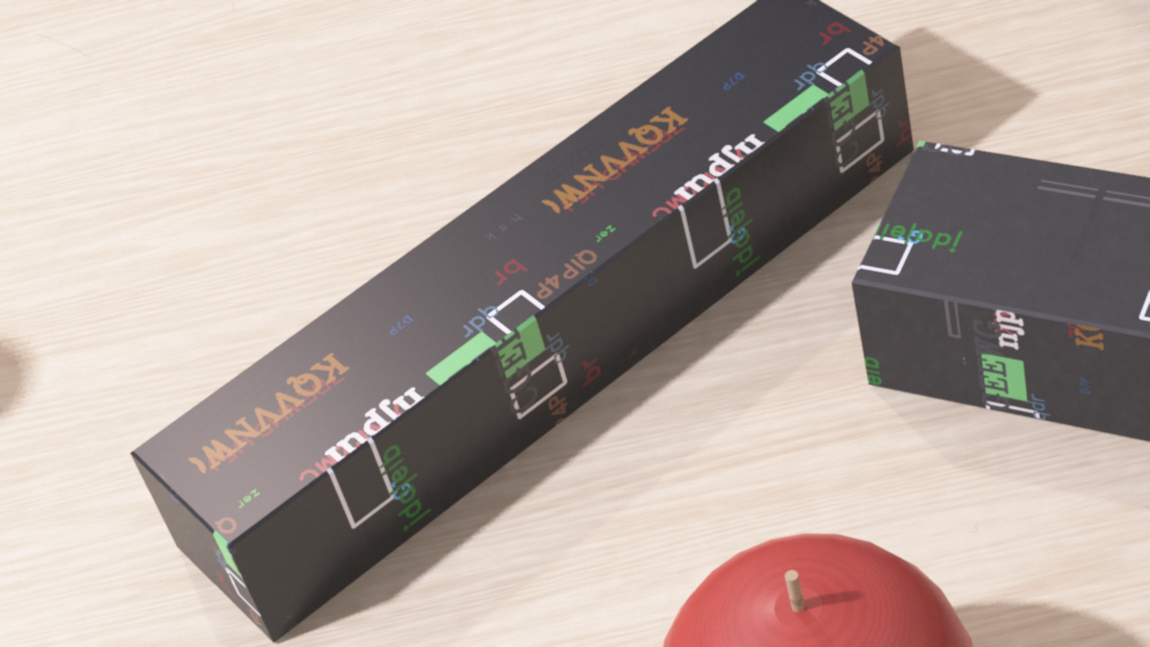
Range to point (357, 352)?
=> 59.3 cm.
Compare the box at (525, 307) with point (457, 136): which one is closer to the camera?
=> The box at (525, 307).
Could you check which is nearer to the camera, point (910, 305) or point (1133, 24)?
=> Point (910, 305).
distance the box at (525, 307) and point (249, 383)
=> 6.7 cm.
Find the depth of point (502, 498).
=> 60.4 cm.
What's the distance to point (249, 383) from the camera position?
=> 59.3 cm.
Find the depth of point (332, 298).
=> 66.1 cm.
how far between point (1133, 24) and point (910, 305)
=> 14.1 cm.
